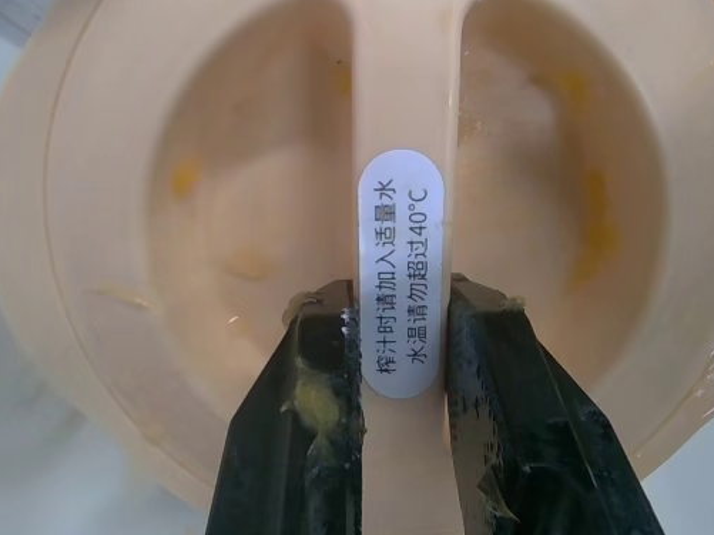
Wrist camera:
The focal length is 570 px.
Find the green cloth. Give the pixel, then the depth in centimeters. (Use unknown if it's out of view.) unknown
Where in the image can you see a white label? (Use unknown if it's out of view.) 404,266
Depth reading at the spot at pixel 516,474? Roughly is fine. 6 cm
